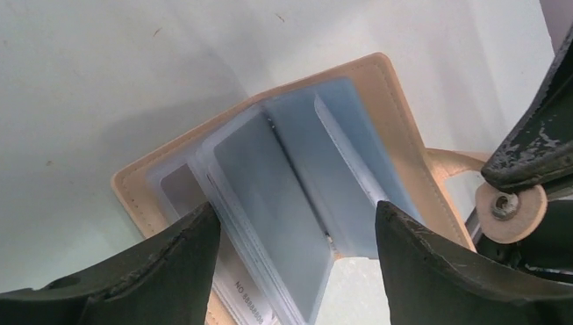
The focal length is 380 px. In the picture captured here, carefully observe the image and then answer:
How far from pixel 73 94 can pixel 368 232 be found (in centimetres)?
13.4

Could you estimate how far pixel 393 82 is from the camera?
12.9 cm

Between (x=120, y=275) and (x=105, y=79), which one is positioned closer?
(x=120, y=275)

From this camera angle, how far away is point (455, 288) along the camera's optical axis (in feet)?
0.235

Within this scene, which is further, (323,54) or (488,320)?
(323,54)

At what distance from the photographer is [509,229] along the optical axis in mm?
110

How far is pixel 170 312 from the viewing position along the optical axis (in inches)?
3.71

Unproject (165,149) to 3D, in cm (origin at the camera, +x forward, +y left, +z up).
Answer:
(16.3, 5.2, 0.5)

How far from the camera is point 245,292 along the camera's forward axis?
0.541ft

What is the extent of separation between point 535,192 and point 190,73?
14.5 cm

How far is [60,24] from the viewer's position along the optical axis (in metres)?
0.147

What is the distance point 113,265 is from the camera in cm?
8.6

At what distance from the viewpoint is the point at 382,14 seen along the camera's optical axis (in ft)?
0.856

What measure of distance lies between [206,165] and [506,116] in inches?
13.40

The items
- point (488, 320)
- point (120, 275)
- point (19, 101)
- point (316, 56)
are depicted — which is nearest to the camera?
point (488, 320)

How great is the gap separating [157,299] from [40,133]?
92 mm

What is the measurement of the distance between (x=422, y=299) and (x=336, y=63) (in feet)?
0.556

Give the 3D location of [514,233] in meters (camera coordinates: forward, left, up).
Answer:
(0.109, -0.068, -0.021)

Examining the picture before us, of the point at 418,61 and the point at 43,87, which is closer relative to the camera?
the point at 43,87

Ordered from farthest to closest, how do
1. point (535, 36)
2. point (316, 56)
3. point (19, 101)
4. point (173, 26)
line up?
point (535, 36) → point (316, 56) → point (173, 26) → point (19, 101)

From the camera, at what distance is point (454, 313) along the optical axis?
7.2 cm

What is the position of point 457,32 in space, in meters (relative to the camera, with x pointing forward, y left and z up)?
(0.321, -0.149, 0.113)

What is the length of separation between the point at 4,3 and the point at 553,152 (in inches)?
7.41
